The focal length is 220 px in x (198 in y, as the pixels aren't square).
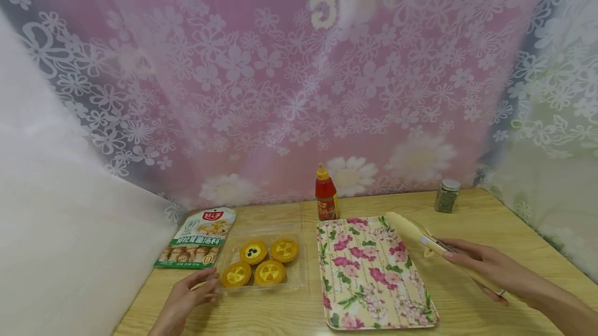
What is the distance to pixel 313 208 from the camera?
29.30 inches

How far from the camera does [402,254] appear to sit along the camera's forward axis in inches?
21.59

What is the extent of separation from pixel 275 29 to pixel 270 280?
594 mm

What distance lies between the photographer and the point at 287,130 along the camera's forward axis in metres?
0.58

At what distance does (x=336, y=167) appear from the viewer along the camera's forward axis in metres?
0.68

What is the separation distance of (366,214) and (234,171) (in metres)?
0.43

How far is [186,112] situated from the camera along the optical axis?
0.54 metres

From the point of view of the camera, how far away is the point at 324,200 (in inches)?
24.65

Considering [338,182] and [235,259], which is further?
[338,182]

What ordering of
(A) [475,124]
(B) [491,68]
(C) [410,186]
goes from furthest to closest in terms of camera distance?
(C) [410,186]
(A) [475,124]
(B) [491,68]

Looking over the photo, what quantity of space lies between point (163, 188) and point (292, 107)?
1.600 feet

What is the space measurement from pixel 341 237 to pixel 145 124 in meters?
0.60

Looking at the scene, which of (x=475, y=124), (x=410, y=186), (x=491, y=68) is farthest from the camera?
(x=410, y=186)

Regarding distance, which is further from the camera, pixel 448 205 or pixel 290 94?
pixel 448 205

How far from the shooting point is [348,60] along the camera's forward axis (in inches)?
18.76

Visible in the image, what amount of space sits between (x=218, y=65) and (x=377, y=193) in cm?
61.6

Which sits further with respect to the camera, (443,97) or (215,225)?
(215,225)

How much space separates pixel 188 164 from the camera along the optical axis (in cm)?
66.5

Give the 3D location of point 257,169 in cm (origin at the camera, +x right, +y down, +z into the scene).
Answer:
(-10.9, 0.3, 69.0)

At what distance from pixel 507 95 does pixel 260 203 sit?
0.76 metres

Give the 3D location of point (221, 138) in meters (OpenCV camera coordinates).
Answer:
(-0.188, -0.086, 0.590)

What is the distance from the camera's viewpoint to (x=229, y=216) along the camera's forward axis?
749 millimetres

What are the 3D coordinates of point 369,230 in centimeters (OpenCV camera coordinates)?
(21.5, 19.2, 62.7)
